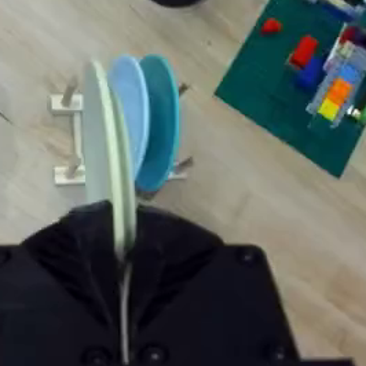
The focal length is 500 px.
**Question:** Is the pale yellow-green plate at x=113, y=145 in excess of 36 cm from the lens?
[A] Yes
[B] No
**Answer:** [B] No

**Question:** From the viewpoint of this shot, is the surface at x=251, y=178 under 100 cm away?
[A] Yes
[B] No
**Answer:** [A] Yes

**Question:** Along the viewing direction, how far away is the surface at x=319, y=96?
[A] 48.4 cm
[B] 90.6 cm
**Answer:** [A] 48.4 cm

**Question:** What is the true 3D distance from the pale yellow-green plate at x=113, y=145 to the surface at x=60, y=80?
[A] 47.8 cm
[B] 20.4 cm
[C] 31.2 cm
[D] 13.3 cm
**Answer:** [C] 31.2 cm

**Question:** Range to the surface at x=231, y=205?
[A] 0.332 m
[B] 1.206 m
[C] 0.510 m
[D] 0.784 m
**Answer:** [C] 0.510 m

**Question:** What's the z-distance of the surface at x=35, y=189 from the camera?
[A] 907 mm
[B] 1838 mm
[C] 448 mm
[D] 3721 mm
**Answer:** [C] 448 mm

